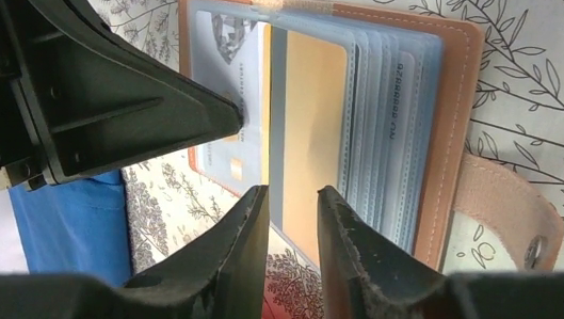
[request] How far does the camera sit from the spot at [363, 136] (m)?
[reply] Looks like 0.145 metres.
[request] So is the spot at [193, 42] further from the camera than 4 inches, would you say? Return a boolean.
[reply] True
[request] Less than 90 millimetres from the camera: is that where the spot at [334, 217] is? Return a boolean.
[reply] False
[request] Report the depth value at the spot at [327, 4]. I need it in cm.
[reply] Looks like 17.0 centimetres.
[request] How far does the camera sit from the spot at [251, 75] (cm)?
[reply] 20.0 centimetres.
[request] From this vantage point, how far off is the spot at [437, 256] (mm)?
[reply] 163 millimetres or so.
